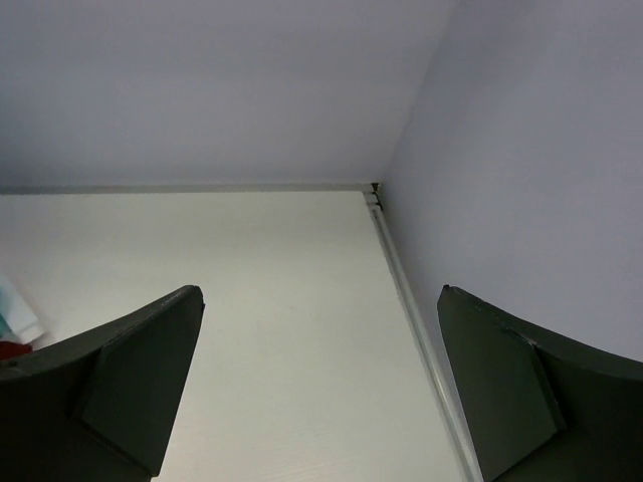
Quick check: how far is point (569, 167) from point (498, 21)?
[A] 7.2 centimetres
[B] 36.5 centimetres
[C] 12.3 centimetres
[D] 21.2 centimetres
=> D
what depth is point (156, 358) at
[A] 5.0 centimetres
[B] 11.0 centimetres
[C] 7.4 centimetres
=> B
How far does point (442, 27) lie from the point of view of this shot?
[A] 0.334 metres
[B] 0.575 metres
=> B
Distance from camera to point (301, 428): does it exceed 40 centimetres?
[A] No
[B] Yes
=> B
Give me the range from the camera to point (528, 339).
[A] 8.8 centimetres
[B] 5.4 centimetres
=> A
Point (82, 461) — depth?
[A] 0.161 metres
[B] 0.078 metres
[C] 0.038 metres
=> B
